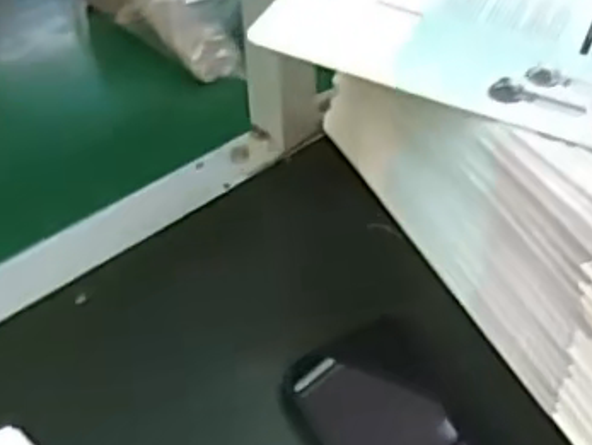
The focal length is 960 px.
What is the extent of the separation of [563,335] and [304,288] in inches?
5.75

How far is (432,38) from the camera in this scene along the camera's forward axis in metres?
0.461

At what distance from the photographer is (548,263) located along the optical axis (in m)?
0.425

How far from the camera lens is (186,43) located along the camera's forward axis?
657mm

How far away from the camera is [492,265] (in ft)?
1.573

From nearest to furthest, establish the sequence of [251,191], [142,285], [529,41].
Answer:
[529,41]
[142,285]
[251,191]

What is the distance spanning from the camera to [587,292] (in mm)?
403

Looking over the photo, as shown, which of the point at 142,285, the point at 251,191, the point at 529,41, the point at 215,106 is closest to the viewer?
the point at 529,41

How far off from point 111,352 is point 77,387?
2.5 cm

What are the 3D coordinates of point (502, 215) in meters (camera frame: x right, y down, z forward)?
(0.096, -0.003, 0.446)

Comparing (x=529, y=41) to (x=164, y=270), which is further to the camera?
(x=164, y=270)

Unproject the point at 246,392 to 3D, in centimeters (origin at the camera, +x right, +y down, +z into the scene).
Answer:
(-2.4, 8.2, 47.5)

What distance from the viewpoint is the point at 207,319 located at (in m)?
0.507

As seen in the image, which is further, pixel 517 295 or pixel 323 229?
pixel 323 229

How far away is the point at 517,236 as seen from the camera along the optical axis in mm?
442

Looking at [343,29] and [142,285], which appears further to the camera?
[142,285]

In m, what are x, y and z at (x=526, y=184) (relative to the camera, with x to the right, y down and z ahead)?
(0.101, -0.016, 0.416)

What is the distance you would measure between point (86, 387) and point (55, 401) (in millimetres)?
15

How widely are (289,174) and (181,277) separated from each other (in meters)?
0.098

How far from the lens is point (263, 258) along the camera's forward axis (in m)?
0.539

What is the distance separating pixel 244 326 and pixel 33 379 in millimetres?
106

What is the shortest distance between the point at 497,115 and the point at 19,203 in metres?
0.454

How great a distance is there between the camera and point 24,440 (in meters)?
0.453
